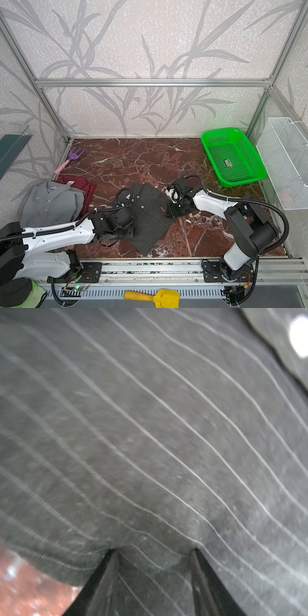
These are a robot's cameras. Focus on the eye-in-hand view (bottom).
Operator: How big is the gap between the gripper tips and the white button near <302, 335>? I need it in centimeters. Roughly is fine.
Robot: 13 cm
